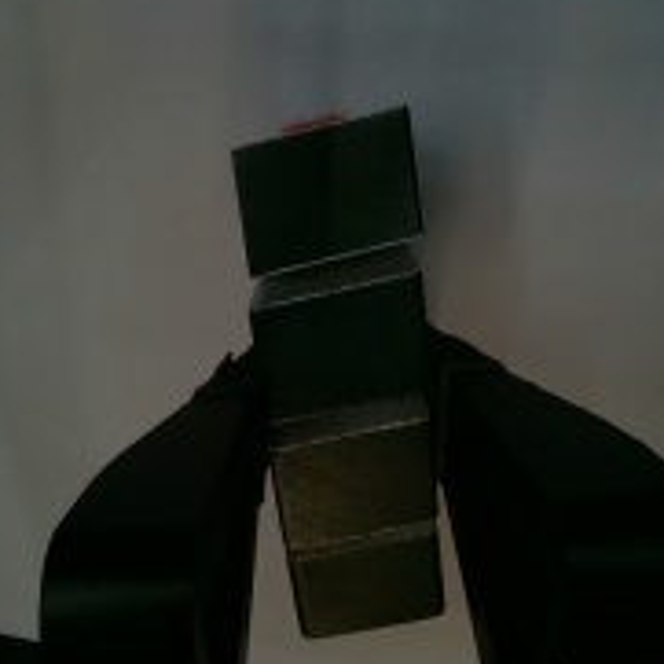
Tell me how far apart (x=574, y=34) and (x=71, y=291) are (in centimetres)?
16.1

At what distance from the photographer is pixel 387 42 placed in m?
0.15

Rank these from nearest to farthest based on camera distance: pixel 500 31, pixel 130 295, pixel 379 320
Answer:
pixel 379 320 → pixel 500 31 → pixel 130 295

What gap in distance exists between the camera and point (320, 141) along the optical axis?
0.10m

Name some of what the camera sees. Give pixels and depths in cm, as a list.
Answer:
- white cutting board (596, 86): 14.2 cm
- sushi roll (332, 196): 10.6 cm

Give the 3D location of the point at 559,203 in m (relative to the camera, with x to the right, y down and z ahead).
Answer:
(0.060, -0.025, 0.152)

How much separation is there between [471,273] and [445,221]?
0.043ft

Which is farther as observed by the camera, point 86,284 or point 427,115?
point 86,284

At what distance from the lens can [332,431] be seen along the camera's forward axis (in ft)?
0.36

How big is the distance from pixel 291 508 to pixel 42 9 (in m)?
0.13

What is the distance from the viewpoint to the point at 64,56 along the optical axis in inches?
6.54

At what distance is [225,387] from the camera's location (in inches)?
4.52

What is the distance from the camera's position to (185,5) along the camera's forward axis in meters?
0.16

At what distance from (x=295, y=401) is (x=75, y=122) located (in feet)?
0.36

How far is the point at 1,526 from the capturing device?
0.737ft

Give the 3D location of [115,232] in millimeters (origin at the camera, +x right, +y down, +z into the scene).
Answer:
(-69, -24, 179)

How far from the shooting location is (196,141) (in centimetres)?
16.6

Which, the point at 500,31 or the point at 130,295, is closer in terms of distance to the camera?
the point at 500,31
